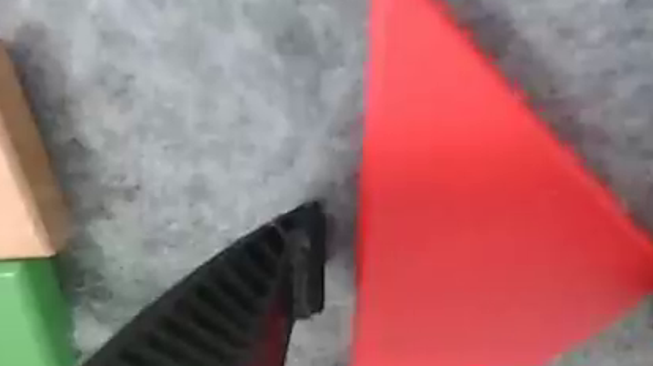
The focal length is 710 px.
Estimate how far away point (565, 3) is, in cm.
9.7
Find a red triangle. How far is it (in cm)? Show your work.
Location: (497, 257)
Edges: (360, 213), (635, 227)
Size in pixels = √((635 - 360)² + (227 - 213)²) = 275 px
Real size ≈ 4.1 cm
Depth = focal length × real size / size in pixels = 710 × 4.1 / 275 = 10.6 cm
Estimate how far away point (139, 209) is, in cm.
11.7
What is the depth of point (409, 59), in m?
0.095
